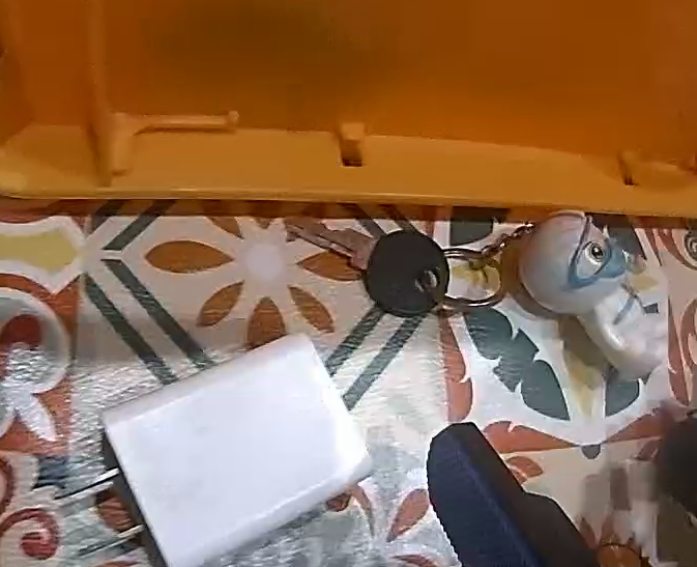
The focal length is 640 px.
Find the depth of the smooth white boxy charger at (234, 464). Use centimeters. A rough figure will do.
approximately 12 centimeters

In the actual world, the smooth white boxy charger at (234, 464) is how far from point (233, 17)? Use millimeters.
approximately 86 millimeters

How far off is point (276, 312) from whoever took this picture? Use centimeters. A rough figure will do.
approximately 16 centimeters

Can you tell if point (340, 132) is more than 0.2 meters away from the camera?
no

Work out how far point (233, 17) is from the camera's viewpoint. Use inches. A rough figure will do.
approximately 4 inches

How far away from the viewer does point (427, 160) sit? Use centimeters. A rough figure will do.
approximately 17 centimeters

